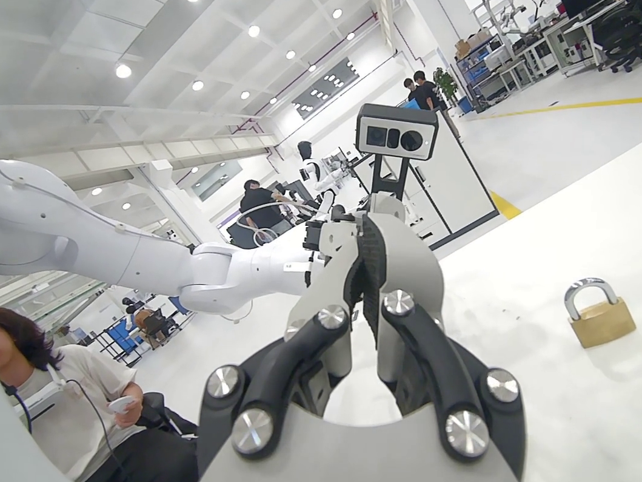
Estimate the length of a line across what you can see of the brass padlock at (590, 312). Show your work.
Real span ≈ 4.4 cm
Opposite edges: (569, 323), (622, 298)
Span in the image = √((622 - 569)² + (323 - 298)²) = 59 px
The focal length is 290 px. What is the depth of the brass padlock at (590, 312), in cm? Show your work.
Depth = focal length × real span / span in the image = 290 × 4.4 / 59 = 21.6 cm
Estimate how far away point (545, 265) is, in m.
0.358
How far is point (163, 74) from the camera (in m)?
4.623
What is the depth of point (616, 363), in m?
0.215
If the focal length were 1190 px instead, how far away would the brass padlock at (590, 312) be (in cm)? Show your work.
Depth = focal length × real span / span in the image = 1190 × 4.4 / 59 = 88.7 cm
